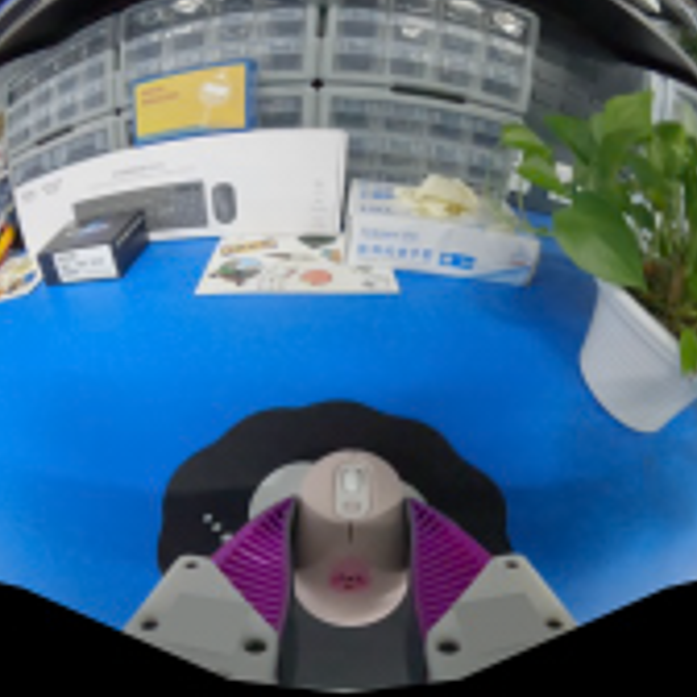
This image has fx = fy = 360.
blue table (x, y): (130, 421)
grey mouse position in the image: (354, 524)
Distance (the surface at (134, 313), the dark mat @ (246, 487)): 23.4 cm
